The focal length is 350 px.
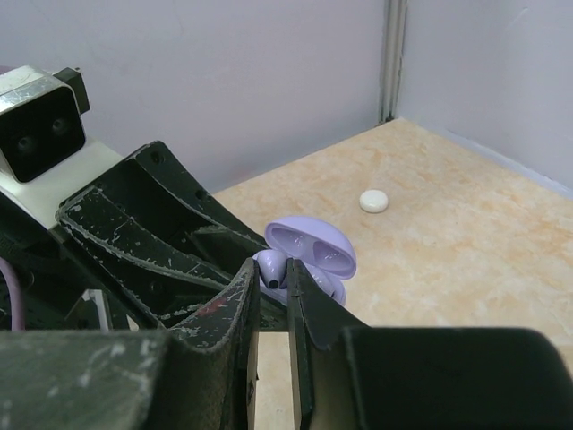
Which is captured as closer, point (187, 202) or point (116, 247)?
point (116, 247)

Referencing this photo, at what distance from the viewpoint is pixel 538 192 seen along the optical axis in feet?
1.979

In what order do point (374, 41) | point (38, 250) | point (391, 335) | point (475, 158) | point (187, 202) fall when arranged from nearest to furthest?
point (391, 335) → point (187, 202) → point (38, 250) → point (475, 158) → point (374, 41)

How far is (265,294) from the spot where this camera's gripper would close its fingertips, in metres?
0.021

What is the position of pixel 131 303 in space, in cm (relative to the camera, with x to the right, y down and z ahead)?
(-8.4, 4.6, 18.9)

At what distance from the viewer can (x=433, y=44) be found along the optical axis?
2.357ft

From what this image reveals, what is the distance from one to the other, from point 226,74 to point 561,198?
2.057 ft

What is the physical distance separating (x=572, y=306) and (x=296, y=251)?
46.0cm

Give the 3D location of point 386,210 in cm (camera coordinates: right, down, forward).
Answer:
(17.4, -1.4, 61.1)

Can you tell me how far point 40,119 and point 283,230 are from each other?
12.4 cm

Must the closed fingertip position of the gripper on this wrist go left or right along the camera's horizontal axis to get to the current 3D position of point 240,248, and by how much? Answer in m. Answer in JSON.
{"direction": "left", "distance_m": 0.021}

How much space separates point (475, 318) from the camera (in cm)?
44.3

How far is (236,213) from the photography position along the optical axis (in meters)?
0.650

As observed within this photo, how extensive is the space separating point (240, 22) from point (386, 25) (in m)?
0.343

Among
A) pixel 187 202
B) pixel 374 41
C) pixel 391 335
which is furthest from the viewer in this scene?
pixel 374 41

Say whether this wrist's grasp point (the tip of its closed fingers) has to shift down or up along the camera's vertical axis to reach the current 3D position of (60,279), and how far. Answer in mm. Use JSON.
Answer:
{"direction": "down", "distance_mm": 29}

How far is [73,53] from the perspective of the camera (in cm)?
52.3

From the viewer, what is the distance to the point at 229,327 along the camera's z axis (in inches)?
3.10

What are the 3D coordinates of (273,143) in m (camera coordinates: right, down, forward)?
(-0.029, -0.167, 0.792)

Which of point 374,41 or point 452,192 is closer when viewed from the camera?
point 452,192

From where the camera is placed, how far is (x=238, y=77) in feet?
2.194

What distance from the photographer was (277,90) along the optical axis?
2.383 ft

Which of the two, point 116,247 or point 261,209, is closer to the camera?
point 116,247

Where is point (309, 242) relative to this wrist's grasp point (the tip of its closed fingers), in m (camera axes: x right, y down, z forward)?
(0.014, -0.009, 0.011)

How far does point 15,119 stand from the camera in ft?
0.493

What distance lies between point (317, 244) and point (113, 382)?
132 mm

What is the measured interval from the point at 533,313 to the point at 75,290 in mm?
511
